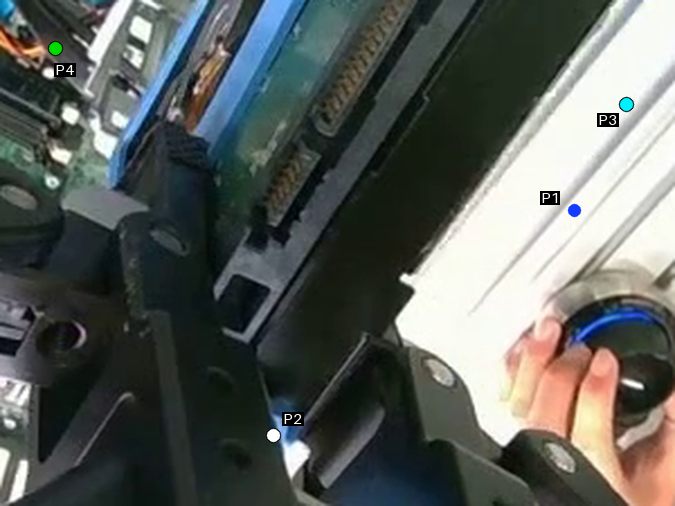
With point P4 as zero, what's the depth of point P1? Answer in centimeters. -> 16.0 centimetres
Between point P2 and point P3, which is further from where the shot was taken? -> Point P3
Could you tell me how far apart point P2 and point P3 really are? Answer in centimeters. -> 41.3 centimetres
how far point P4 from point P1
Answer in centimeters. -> 28.4 centimetres
